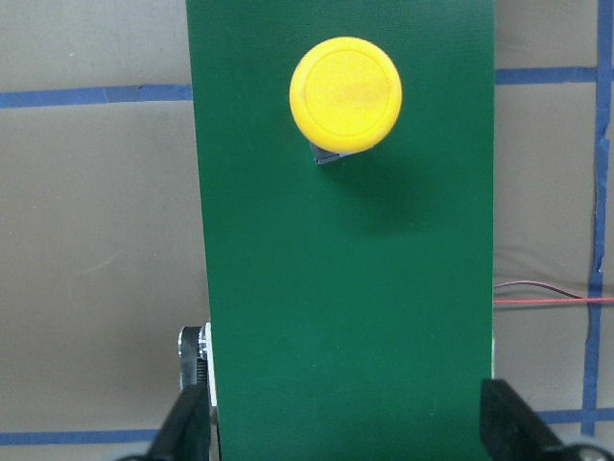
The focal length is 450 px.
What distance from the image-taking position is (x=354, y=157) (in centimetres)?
22.2

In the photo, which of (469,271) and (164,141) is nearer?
(469,271)

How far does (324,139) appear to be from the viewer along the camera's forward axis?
15.0cm

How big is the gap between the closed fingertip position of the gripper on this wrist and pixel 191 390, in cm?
5.3

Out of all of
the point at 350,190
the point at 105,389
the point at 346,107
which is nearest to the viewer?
the point at 346,107

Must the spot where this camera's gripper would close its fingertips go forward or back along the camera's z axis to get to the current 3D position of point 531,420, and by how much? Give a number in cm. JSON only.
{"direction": "back", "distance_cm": 4.3}

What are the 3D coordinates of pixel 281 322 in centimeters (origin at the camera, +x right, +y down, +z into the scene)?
(-1.4, 4.8, 23.4)

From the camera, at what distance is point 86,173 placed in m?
0.297

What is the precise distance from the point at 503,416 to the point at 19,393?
0.332 metres

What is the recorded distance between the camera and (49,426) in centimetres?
32.2

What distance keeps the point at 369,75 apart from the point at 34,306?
287 millimetres

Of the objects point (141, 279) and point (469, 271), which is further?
point (141, 279)

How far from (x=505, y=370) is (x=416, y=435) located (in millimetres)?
107

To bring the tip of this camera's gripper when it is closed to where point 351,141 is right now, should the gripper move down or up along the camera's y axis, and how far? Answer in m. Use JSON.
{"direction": "up", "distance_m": 0.087}

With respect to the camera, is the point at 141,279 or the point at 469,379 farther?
the point at 141,279

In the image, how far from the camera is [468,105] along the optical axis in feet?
0.716

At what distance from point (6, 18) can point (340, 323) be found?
285 mm

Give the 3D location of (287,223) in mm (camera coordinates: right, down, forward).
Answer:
(-11, -4, 227)

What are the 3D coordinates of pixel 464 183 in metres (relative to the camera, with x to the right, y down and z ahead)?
(0.078, -0.023, 0.223)

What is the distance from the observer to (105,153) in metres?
0.295

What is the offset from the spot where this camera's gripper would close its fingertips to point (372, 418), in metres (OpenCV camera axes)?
(0.023, 0.044, 0.082)

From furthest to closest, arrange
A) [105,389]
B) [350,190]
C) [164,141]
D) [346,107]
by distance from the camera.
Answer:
[105,389] → [164,141] → [350,190] → [346,107]

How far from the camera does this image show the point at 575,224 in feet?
0.982

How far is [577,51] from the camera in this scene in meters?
0.284

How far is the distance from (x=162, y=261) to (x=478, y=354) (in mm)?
206

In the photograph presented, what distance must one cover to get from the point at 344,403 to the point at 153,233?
0.166 meters

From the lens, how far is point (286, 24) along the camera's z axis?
21.4cm
